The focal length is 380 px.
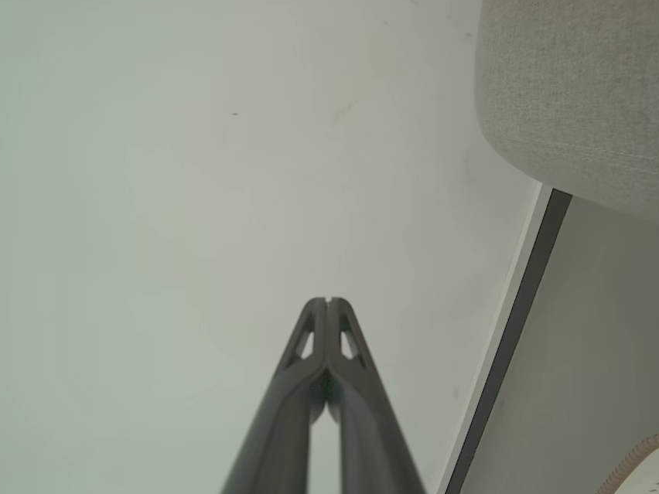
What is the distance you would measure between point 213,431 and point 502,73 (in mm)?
824

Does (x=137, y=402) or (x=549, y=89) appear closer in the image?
(x=549, y=89)

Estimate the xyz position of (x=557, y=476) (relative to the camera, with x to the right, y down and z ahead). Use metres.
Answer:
(0.411, 0.413, 0.625)

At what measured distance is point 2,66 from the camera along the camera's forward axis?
21.94 inches

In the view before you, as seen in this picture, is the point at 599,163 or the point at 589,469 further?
the point at 589,469

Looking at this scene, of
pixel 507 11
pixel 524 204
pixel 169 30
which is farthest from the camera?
pixel 524 204

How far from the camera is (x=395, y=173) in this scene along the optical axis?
0.642m

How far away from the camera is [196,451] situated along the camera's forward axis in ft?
2.637

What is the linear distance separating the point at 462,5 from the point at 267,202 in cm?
41.5

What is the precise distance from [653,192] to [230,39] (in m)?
0.554

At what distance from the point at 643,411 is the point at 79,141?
36.45 inches

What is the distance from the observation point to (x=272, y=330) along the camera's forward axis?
2.365 ft

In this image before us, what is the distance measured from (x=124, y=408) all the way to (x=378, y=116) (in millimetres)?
758

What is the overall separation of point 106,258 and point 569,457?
0.881 metres

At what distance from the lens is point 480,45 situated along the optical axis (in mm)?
355

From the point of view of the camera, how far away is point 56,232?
639 mm

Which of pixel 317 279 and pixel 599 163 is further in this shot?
pixel 317 279

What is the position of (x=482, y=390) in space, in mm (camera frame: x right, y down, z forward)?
(332, 314, 790)

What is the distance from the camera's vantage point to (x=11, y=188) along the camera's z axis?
0.611 metres

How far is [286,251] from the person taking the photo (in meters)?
0.673

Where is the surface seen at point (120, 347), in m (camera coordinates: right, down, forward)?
(-0.409, 0.195, 0.715)

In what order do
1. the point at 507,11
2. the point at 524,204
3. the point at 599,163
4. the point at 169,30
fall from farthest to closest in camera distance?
the point at 524,204 → the point at 169,30 → the point at 507,11 → the point at 599,163

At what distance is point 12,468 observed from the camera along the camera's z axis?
788 millimetres
